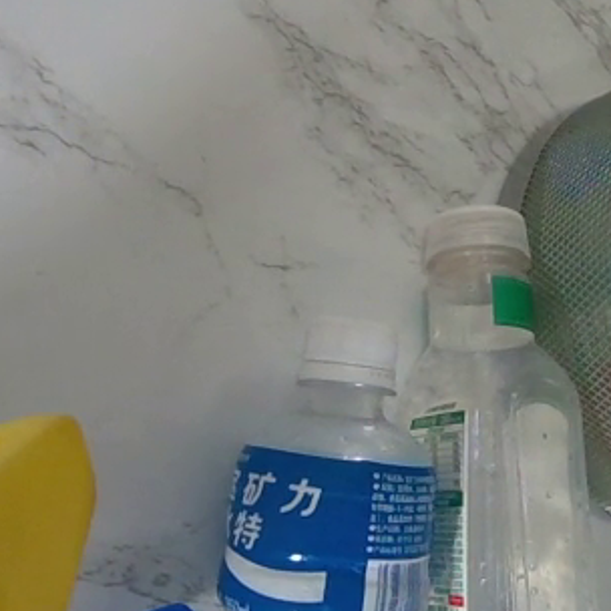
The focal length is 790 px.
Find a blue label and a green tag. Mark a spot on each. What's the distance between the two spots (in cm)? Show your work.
Blue label: at (328, 535), depth ≈ 21.5 cm
Green tag: at (513, 294), depth ≈ 29.1 cm
Difference in the image plane ≈ 8.4 cm
Depth difference = 29.1 − 21.5 = 7.6 cm
Straight-line distance = √(difference in the image plane² + depth difference²) = √(8.4² + 7.6²) = 11.3 cm
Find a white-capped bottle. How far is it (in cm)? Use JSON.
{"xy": [489, 400], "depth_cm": 26.9}
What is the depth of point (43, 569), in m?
0.09
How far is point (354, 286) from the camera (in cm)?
30.2
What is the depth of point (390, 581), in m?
0.22
